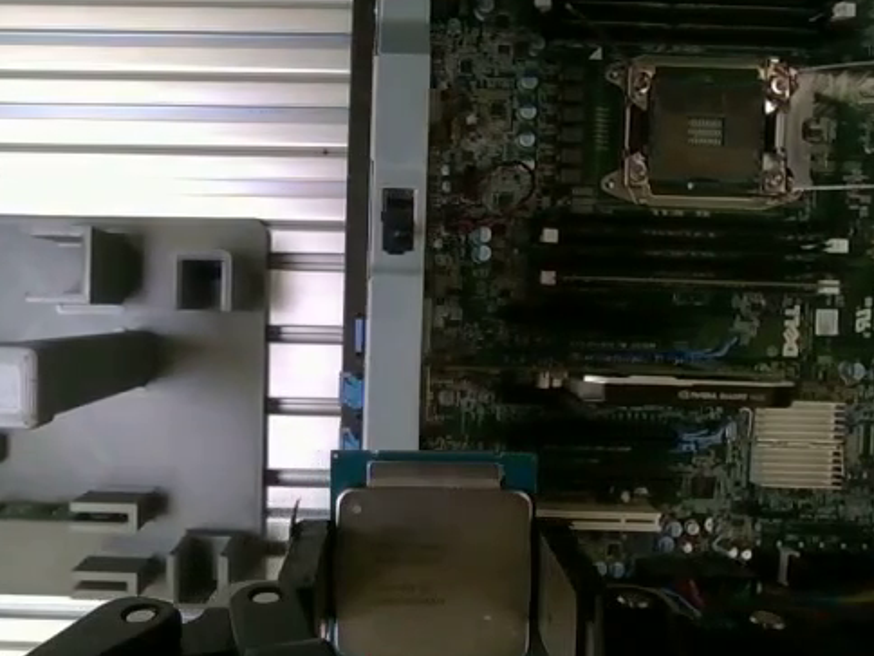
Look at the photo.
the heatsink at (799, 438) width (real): 48 millimetres
